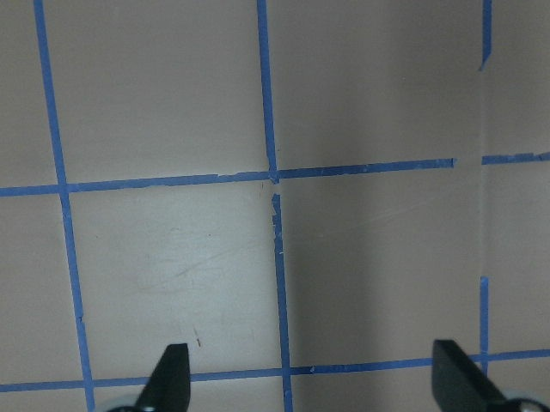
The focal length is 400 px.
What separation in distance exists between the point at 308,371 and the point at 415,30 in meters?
0.41

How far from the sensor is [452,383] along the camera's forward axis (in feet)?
0.42

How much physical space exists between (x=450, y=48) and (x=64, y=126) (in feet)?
1.42

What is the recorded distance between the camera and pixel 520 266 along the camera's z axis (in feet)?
1.53

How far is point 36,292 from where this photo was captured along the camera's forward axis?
466mm

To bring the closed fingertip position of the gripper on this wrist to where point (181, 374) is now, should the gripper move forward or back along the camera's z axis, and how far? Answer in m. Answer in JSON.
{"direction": "back", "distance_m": 0.026}

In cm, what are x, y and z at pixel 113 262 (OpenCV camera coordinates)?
(-19.2, 6.6, 46.2)

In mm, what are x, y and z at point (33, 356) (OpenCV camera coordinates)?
(-295, 183, 477)

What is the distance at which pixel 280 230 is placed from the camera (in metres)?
0.46

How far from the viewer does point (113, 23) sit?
0.43 meters

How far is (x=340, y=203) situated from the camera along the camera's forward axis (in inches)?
17.92

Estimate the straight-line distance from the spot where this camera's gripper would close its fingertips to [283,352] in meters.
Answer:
0.34

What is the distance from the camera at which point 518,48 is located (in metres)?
0.43

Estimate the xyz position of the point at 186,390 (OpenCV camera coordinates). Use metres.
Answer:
(-0.033, 0.066, 0.141)

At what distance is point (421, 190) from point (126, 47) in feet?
1.19

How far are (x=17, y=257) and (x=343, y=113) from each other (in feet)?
1.34

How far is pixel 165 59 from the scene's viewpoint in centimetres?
43.2

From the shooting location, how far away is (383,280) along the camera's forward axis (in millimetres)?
468

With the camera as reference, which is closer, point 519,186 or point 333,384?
point 519,186

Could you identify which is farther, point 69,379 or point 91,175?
point 69,379

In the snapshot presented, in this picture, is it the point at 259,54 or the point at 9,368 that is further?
the point at 9,368

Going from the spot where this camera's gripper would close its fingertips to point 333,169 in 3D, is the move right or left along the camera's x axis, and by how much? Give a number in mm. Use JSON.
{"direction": "right", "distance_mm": 50}

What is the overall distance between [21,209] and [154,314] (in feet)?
0.64

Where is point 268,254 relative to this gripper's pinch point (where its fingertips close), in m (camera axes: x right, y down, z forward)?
(-0.024, -0.001, 0.302)

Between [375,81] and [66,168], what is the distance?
35.9cm
